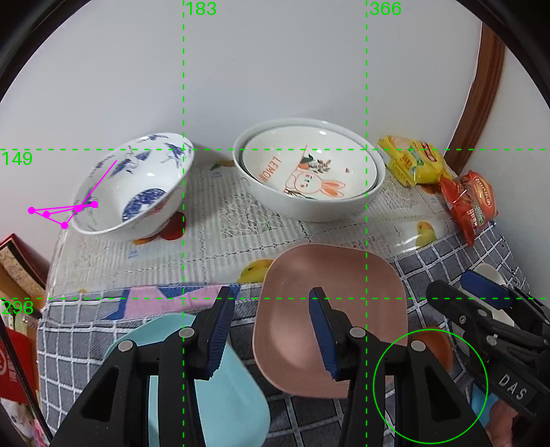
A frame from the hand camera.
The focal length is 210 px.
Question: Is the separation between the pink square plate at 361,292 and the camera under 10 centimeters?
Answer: nope

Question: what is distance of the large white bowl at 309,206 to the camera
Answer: The camera is 20.3 centimeters from the large white bowl at 309,206.

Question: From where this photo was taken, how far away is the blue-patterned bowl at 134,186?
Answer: 27.0 centimeters from the camera.

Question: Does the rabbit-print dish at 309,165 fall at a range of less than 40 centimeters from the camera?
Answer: yep

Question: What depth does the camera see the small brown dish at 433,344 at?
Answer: Close to 15.4 centimeters.

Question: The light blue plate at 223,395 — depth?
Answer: It's about 14.1 centimeters away.

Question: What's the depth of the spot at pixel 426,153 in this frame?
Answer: Approximately 31.2 centimeters.

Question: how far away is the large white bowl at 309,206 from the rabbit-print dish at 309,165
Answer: About 13.9 centimeters.

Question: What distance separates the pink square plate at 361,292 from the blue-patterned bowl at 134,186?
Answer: The distance is about 34.1 centimeters.

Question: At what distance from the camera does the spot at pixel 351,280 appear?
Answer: 20.7 centimeters or so.

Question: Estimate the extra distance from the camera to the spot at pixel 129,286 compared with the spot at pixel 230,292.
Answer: The spot at pixel 129,286 is 9.6 centimeters farther back.

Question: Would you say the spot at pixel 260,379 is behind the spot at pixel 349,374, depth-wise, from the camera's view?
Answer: yep

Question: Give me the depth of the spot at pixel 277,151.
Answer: Maybe 30.8 centimeters.

